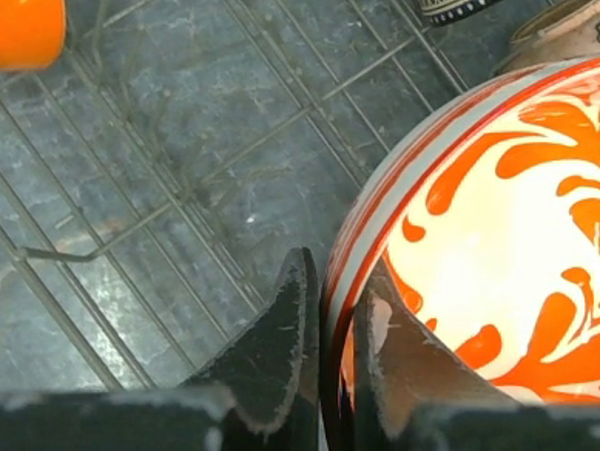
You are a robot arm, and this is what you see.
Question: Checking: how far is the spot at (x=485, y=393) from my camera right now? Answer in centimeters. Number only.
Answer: 7.5

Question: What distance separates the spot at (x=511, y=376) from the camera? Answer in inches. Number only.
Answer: 7.0

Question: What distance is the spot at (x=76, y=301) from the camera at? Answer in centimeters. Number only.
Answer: 42.0

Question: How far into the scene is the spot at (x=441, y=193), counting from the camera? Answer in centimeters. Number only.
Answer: 15.8

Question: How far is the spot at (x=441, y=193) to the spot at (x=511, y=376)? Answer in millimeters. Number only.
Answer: 57

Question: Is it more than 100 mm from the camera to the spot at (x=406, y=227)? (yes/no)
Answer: yes

